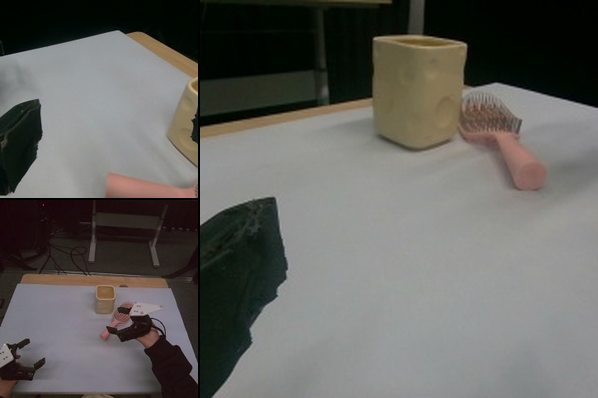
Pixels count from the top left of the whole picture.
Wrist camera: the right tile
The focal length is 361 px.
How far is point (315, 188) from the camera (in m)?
0.316
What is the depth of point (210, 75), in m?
1.702
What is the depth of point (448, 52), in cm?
36.4
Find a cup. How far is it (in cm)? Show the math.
Position in the image: (419, 90)
Edge pixels: (373, 93), (461, 93)
Apparent span = 461 - 373 = 88 px
Physical span: about 9.7 cm
Distance = focal length * physical span / apparent span = 361 * 9.7 / 88 = 39.8 cm
